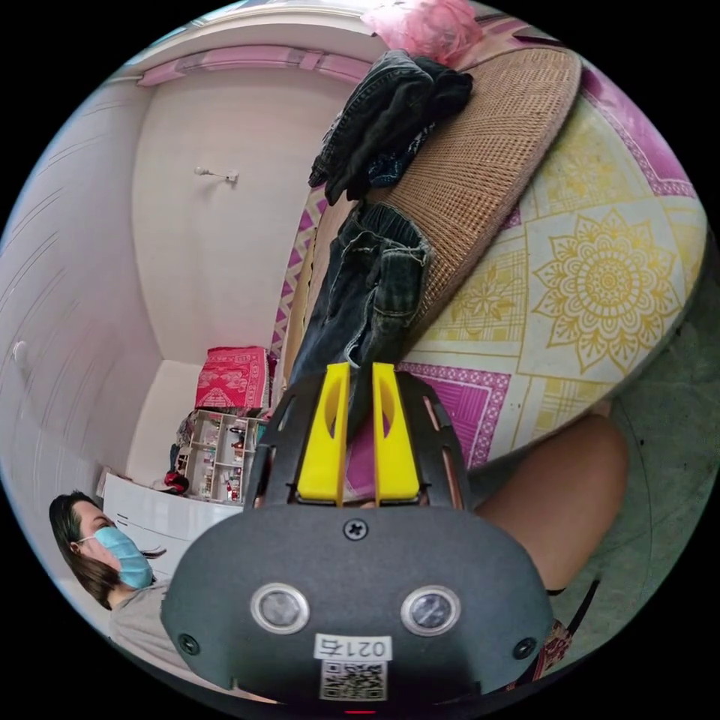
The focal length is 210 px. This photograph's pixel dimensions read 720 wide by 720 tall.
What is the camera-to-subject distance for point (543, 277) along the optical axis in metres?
0.148

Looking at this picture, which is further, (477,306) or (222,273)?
(222,273)

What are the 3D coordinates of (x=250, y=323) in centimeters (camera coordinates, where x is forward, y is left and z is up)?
(343.3, 202.1, 75.2)

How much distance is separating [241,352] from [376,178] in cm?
416.5

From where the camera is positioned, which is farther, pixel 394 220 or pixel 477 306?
pixel 394 220

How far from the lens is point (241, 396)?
11.291ft

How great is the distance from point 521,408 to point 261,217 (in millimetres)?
3058

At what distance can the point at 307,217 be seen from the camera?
2.191 m

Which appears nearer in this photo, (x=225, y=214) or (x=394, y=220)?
(x=394, y=220)

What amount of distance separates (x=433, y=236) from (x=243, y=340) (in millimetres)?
4224

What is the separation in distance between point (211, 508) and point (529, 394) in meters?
3.620

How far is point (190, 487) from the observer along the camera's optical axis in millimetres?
2496

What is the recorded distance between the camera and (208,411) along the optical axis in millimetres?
3262

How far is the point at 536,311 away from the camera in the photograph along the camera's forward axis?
0.514 ft

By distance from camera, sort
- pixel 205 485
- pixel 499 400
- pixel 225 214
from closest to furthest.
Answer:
1. pixel 499 400
2. pixel 225 214
3. pixel 205 485

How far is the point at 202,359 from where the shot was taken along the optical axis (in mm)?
3835

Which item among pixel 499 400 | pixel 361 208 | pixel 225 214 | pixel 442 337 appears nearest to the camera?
pixel 499 400

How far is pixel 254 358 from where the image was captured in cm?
380.2

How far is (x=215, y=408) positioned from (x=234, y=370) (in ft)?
2.589

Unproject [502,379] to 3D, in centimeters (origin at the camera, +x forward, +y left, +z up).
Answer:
(18.6, -13.8, -1.3)

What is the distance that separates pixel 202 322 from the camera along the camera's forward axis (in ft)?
10.283

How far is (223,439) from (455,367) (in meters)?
4.328

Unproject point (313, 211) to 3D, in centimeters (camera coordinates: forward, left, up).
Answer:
(213.7, 62.0, 187.9)
